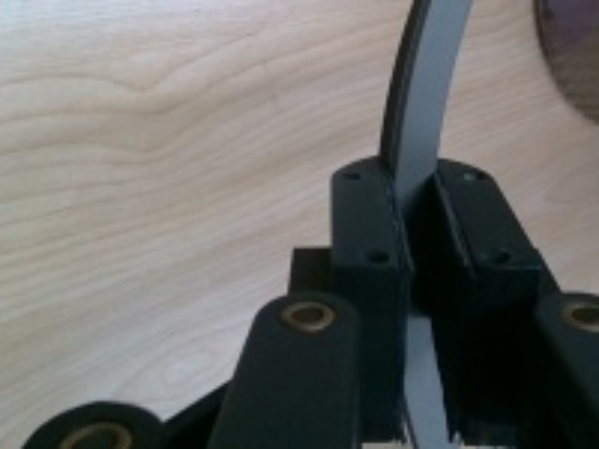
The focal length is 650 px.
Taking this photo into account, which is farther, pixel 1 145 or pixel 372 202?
pixel 1 145

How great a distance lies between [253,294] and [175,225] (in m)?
0.050

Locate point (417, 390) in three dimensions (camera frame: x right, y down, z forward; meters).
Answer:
(0.019, 0.026, 0.103)

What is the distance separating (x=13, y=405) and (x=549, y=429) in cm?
23.6

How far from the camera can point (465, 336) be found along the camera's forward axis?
79 millimetres

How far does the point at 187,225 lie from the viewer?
0.285 metres

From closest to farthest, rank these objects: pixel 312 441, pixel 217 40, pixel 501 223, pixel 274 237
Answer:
1. pixel 312 441
2. pixel 501 223
3. pixel 217 40
4. pixel 274 237

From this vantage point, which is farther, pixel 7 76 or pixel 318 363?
pixel 7 76

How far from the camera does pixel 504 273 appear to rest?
76mm

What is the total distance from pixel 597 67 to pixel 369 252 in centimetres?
33.8

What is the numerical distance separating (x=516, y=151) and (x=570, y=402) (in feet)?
1.111

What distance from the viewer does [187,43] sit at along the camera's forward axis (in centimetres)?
27.6

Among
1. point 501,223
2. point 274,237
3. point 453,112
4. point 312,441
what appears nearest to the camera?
point 312,441

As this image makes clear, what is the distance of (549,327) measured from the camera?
70 mm

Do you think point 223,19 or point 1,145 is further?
point 223,19

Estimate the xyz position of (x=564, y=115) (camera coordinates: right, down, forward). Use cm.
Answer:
(16.9, -7.0, 39.8)

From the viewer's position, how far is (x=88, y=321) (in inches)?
10.61

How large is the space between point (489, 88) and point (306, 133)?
0.125m

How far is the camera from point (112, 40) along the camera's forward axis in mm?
261

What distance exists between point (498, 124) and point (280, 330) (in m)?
0.331

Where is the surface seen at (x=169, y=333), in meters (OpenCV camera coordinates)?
(-0.055, 0.046, 0.287)

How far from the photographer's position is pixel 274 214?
30.5 centimetres

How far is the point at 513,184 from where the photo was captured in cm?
38.1
